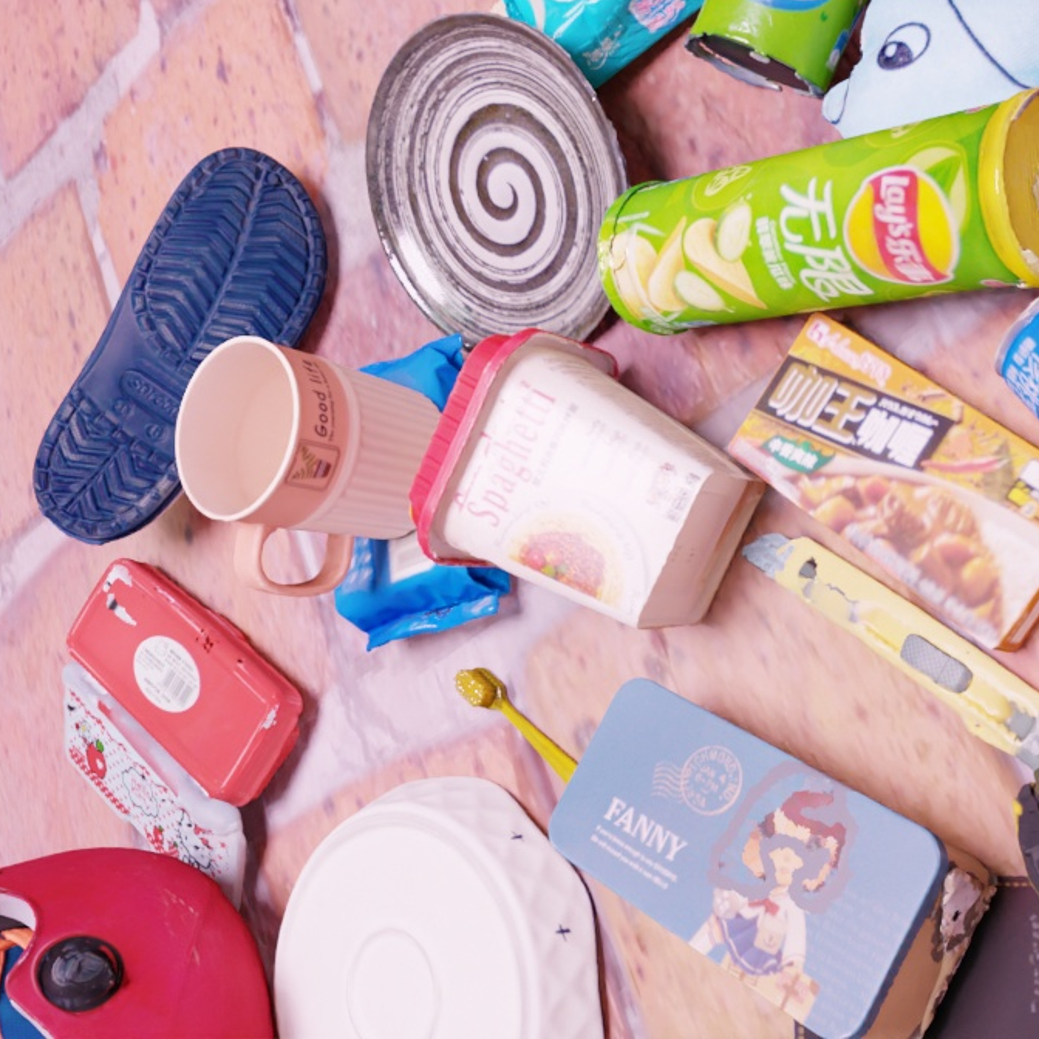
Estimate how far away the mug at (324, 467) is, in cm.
67.7
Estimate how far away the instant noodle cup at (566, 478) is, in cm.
64.5
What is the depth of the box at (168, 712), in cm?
85.2
